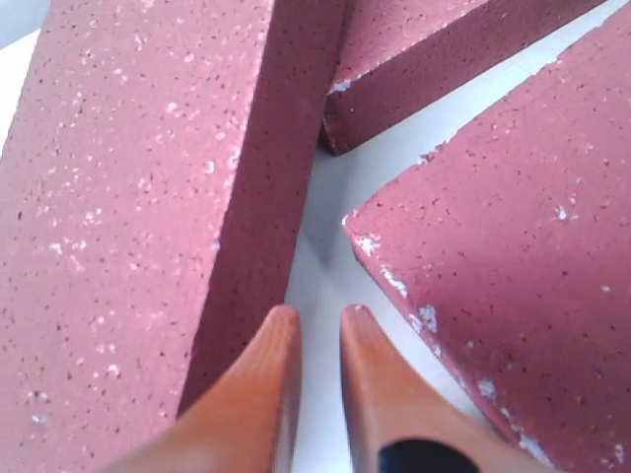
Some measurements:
From the point at (86, 401), how far is the point at (121, 146) (inches)? No need to be exact.
3
distance camera the point at (86, 401)
(Unit: inches) No need to be exact.
6
I need to know: is the point at (246, 92) nearer the camera than the point at (408, 19) is? (Y/N)
Y
